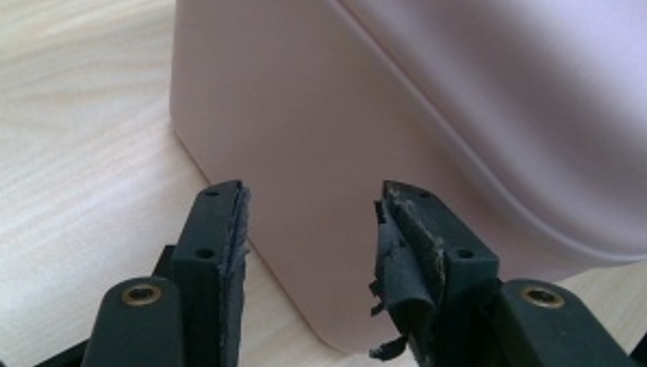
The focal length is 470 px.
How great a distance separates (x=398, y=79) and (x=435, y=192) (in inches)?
0.90

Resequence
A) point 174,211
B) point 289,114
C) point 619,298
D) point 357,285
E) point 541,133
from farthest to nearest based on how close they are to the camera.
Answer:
point 619,298, point 174,211, point 357,285, point 289,114, point 541,133

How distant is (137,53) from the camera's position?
23.8 cm

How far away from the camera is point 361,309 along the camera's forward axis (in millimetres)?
157

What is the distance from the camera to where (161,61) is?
240mm

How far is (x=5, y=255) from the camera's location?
0.17 metres

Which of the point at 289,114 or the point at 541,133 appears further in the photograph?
the point at 289,114

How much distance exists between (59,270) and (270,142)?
9.9 cm

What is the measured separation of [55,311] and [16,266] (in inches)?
0.96

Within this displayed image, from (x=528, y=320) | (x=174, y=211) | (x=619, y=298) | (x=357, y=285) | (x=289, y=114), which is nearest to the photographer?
(x=528, y=320)

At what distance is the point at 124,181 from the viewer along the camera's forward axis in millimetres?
200

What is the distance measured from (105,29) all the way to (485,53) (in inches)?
8.57

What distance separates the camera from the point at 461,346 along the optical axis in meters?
0.08

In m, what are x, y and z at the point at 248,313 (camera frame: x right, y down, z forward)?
(-0.031, 0.054, 0.190)

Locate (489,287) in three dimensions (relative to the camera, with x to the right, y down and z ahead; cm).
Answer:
(2.5, 1.6, 7.5)

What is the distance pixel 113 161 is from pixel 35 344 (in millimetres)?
82

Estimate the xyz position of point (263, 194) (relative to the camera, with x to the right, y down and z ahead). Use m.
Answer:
(-0.023, 0.004, 0.175)

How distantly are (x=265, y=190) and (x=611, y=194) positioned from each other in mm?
111

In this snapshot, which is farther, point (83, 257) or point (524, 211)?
point (83, 257)

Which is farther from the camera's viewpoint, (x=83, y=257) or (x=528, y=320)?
(x=83, y=257)

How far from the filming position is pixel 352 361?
19.5 cm

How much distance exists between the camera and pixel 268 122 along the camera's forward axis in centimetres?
14.6

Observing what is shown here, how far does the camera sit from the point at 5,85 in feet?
0.67
